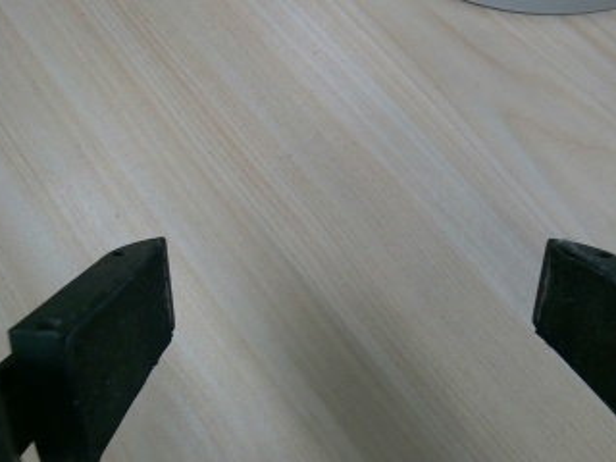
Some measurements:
The estimated depth of the spot at pixel [561, 29] from the camera is 172mm.
When the spot at pixel [374, 372] and the spot at pixel [168, 322] are compared by camera distance, the farther is the spot at pixel [374, 372].
Looking through the camera, the spot at pixel [582, 210] is about 155mm away.
The direct distance between the spot at pixel [374, 372] and the spot at pixel [561, 29] works out to 160mm.
From the viewpoint of this photo, the spot at pixel [270, 39] is 177mm away.
